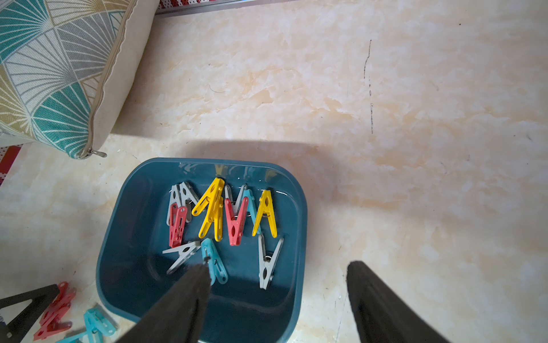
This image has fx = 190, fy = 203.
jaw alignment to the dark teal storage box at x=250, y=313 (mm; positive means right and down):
-29, +143
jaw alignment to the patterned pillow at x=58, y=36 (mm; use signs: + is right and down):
-299, -122
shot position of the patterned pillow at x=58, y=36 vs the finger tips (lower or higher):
higher
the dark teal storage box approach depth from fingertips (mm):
62
